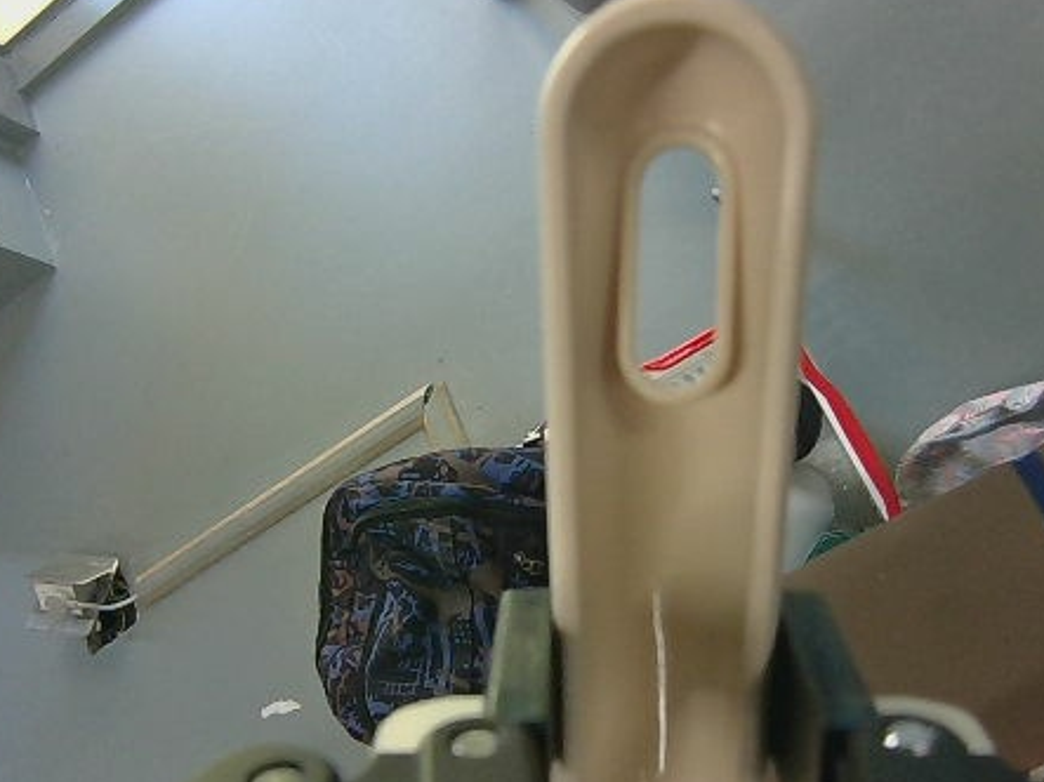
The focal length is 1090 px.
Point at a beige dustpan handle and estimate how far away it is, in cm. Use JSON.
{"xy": [665, 479], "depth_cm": 14.3}
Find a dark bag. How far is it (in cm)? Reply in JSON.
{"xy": [430, 535], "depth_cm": 108.7}
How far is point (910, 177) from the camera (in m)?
1.289
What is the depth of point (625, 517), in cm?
14.6
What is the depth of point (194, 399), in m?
1.730
